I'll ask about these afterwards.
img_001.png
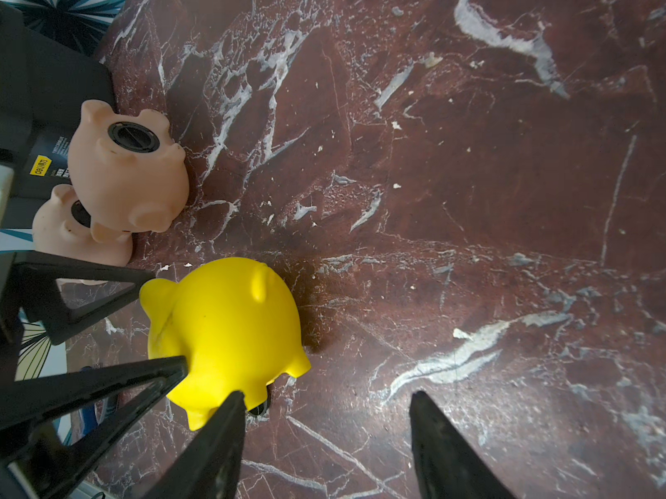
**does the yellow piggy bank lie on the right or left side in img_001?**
Left

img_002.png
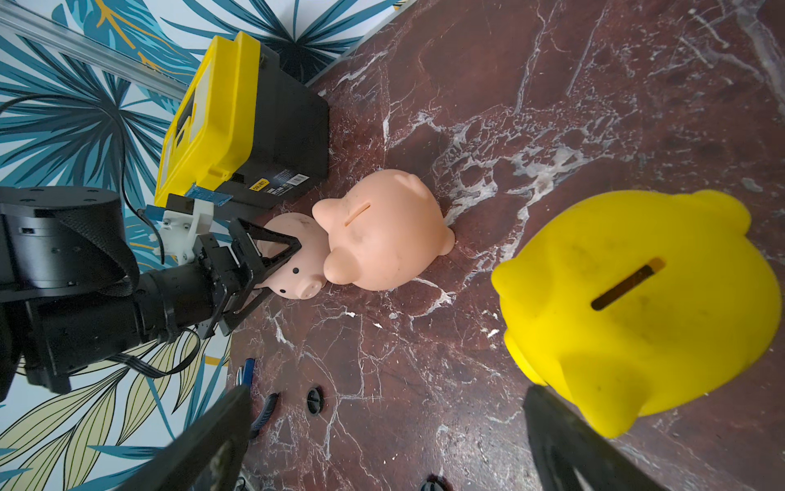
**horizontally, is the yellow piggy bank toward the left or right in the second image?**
Right

